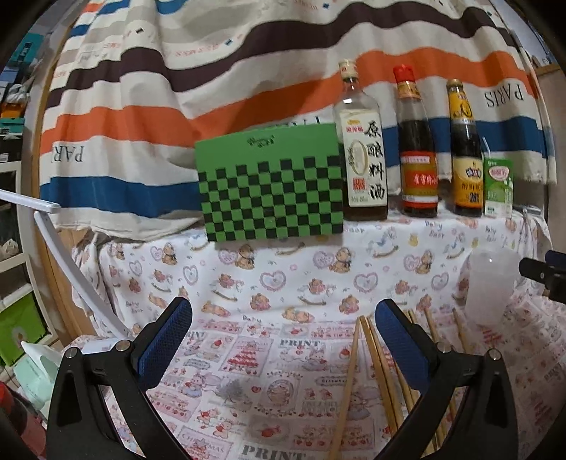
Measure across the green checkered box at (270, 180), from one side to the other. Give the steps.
True span ≈ 13.2 cm
Edges: (267, 127), (275, 238)
Span in pixels = √((275 - 267)² + (238 - 127)²) = 111 px
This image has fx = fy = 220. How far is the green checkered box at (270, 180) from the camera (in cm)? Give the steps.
Depth = focal length × true span / span in pixels = 220 × 13.2 / 111 = 26.2 cm
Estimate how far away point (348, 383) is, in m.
0.186
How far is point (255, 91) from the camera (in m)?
0.281
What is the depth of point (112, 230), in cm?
30.1
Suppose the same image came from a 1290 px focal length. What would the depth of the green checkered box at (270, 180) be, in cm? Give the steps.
Depth = focal length × true span / span in pixels = 1290 × 13.2 / 111 = 153.4 cm
